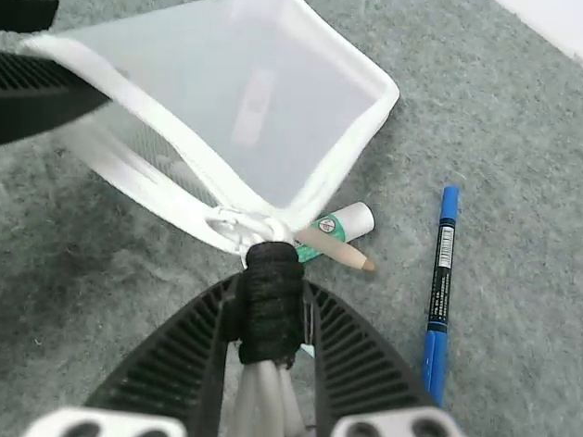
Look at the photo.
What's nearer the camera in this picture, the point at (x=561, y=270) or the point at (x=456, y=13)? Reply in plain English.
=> In the comparison between the point at (x=561, y=270) and the point at (x=456, y=13), the closer to the camera is the point at (x=561, y=270).
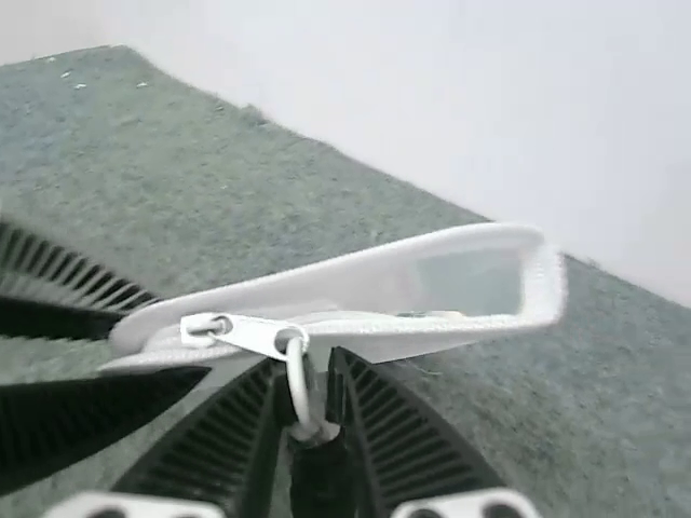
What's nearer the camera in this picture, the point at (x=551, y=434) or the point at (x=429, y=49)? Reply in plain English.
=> In the comparison between the point at (x=551, y=434) and the point at (x=429, y=49), the closer to the camera is the point at (x=551, y=434).
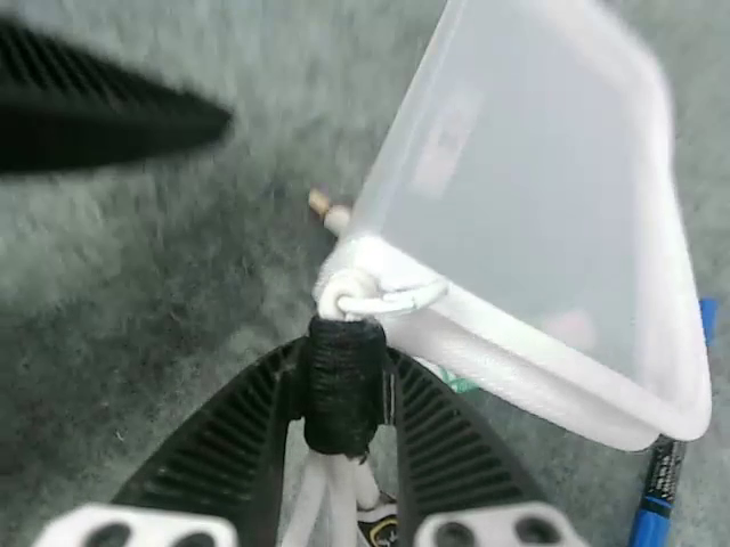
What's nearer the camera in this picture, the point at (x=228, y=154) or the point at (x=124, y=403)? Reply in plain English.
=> In the comparison between the point at (x=228, y=154) and the point at (x=124, y=403), the closer to the camera is the point at (x=124, y=403).
